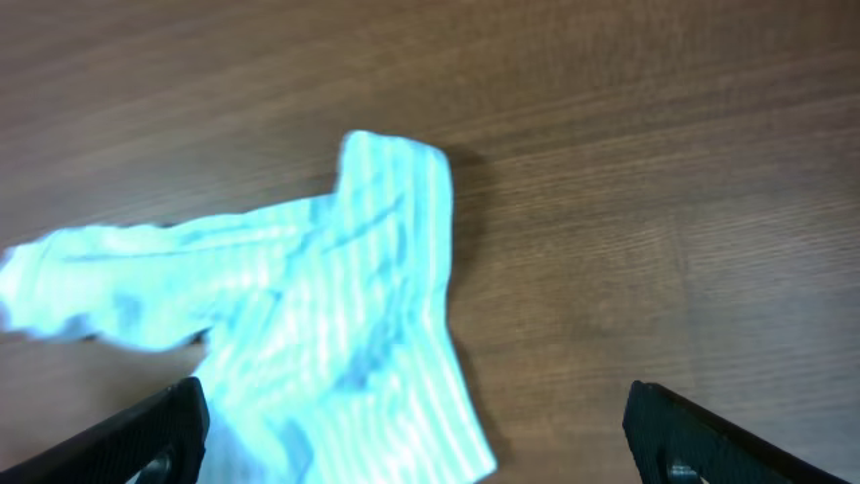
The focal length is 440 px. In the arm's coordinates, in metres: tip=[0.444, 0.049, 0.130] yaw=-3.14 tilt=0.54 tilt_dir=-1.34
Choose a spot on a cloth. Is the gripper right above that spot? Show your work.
Cloth: at (305, 280)
Spot straight below the gripper: (462, 332)
Gap right in the image ≈ -0.085 m
Gap up in the image ≈ 0.027 m
Image right, in the arm's axes = (cos(yaw), sin(yaw)) = (cos(-3.14), sin(-3.14)) = (-1.000, -0.002)
Image up, in the arm's axes = (-sin(yaw), cos(yaw)) = (0.002, -1.000)
Move = gap right × image right + gap up × image up = -0.085 × (-1.000, -0.002) + 0.027 × (0.002, -1.000) = (0.085, -0.027) m
Goal = tip + move = (0.444, 0.049) + (0.085, -0.027) = (0.529, 0.022) m
Distance to move = √(0.085² + (-0.027)²) = 0.089 m
Lined up (within 0.02 m)? 0.089 ≥ 0.02, so no
